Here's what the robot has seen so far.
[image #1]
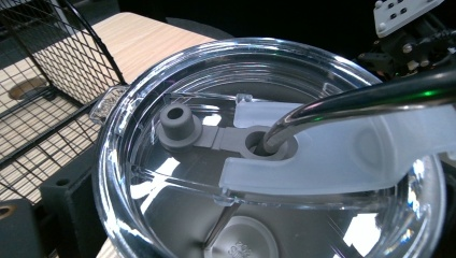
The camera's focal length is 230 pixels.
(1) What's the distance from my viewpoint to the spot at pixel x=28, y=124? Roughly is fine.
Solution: 28 centimetres
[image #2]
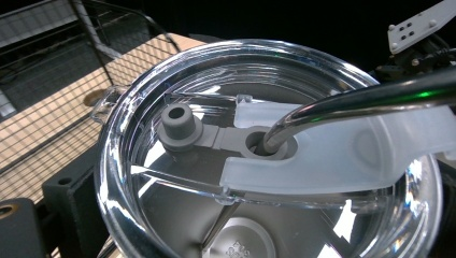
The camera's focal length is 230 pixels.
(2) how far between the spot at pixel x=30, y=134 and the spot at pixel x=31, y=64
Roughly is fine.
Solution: 194 centimetres
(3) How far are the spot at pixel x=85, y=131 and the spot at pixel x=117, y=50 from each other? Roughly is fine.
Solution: 161 centimetres
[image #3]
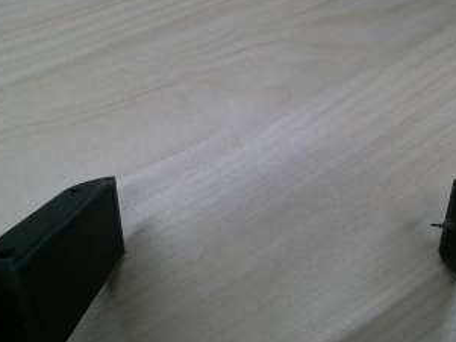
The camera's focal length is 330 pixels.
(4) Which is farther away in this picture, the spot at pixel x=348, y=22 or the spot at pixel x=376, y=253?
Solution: the spot at pixel x=348, y=22
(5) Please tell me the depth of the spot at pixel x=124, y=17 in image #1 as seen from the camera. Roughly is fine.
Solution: 47 centimetres
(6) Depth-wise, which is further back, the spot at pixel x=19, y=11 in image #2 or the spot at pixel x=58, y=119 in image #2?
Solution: the spot at pixel x=19, y=11 in image #2
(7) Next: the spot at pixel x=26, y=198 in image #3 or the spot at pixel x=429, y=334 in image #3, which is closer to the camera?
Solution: the spot at pixel x=429, y=334 in image #3
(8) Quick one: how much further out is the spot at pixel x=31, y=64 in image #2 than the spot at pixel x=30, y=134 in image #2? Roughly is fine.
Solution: 143 centimetres
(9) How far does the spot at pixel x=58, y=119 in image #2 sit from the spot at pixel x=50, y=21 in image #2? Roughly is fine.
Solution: 175 centimetres
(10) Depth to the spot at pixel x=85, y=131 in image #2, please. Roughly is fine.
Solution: 35 centimetres
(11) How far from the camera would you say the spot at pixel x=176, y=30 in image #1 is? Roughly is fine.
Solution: 43 centimetres
